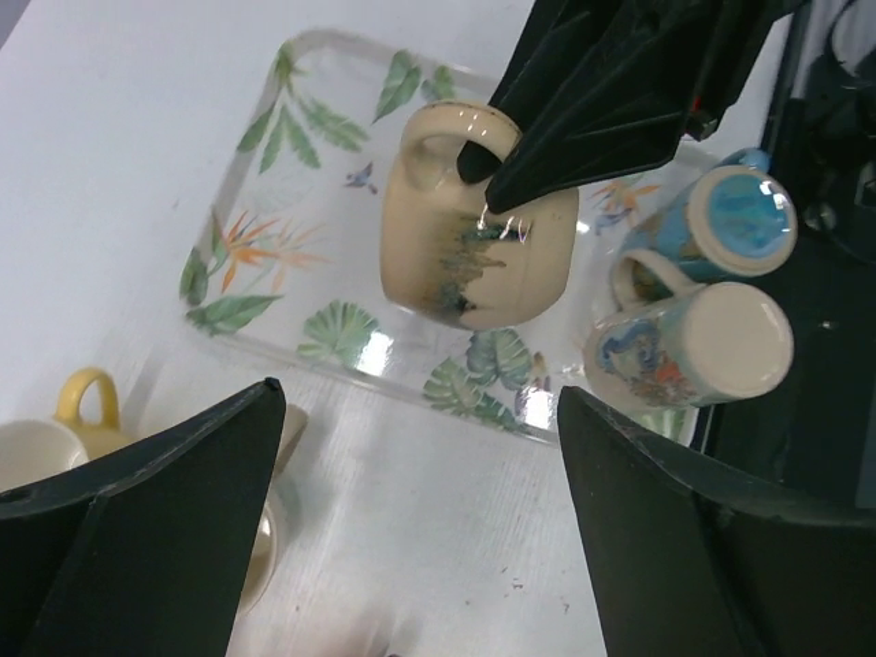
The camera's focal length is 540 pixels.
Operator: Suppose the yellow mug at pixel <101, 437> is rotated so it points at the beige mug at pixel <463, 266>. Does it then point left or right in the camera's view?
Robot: right
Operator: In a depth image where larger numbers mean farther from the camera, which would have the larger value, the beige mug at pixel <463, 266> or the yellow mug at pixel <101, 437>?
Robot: the yellow mug
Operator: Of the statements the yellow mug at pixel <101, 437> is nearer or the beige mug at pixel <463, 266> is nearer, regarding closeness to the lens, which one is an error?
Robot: the yellow mug is nearer
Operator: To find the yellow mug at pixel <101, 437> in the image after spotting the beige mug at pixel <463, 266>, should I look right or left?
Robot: left
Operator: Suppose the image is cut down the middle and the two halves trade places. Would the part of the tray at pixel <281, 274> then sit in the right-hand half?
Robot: yes
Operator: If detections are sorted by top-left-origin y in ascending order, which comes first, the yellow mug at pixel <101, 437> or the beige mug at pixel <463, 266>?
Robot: the beige mug
